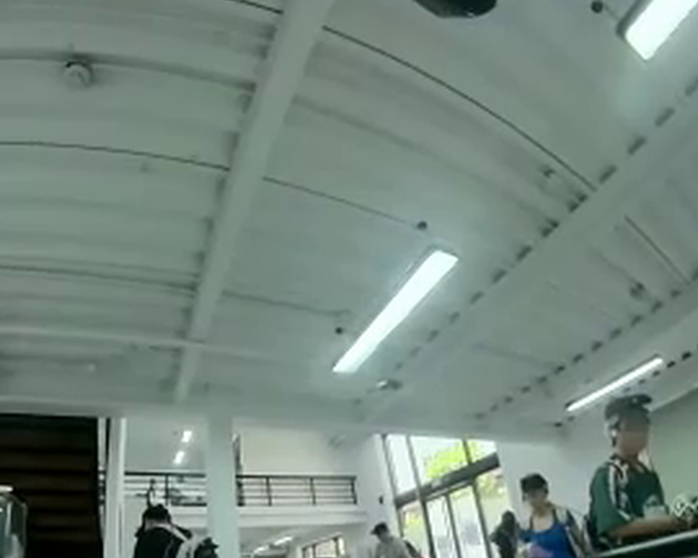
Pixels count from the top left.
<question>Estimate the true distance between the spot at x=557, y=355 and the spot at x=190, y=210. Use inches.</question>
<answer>140.4 in.</answer>
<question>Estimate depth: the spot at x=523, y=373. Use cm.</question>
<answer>402.0 cm.</answer>
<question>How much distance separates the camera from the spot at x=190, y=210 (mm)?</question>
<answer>1936 mm.</answer>
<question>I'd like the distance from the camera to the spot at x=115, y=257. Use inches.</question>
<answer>78.0 in.</answer>
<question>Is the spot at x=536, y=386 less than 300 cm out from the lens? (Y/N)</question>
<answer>N.</answer>
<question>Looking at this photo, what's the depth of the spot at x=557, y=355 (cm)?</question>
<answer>382.7 cm.</answer>
